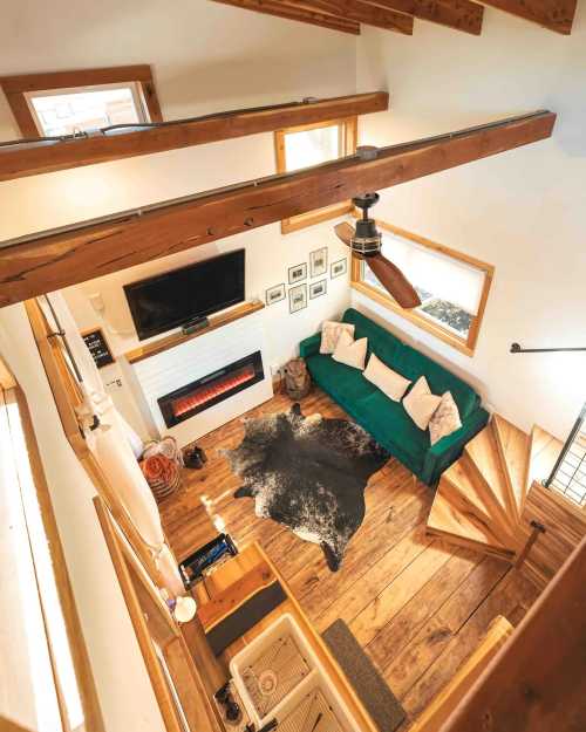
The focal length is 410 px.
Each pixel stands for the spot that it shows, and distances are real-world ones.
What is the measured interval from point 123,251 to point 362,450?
3683 mm

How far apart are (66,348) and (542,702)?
2615mm

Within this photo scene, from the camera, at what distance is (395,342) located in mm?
4965

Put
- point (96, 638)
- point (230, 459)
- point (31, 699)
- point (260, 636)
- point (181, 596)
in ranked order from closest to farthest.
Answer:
point (31, 699) → point (96, 638) → point (260, 636) → point (181, 596) → point (230, 459)

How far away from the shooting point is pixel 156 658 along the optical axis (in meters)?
1.53

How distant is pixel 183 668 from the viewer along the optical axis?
2.18 m

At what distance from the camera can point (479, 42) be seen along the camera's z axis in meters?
3.09

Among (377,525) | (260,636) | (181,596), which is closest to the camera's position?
(260,636)

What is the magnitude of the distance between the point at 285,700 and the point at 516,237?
3.73 m

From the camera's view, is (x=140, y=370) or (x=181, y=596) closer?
(x=181, y=596)

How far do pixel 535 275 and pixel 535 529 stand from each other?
81.0 inches

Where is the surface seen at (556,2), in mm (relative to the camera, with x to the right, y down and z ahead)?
(1588, -2192, 2453)

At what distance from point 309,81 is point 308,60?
16 cm

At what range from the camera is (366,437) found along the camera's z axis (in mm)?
4832

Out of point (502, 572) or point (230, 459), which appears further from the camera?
point (230, 459)

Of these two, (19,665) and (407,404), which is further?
(407,404)

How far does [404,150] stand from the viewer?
2244 millimetres

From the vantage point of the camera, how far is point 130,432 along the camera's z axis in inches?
159

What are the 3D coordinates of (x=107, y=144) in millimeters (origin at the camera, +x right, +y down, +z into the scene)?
(-1217, -1451, 2664)

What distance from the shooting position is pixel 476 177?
11.7ft

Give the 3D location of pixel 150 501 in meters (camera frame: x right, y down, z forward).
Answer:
(-0.88, 0.84, 2.52)

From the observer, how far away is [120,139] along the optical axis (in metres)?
2.69

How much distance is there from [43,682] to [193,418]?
4309mm
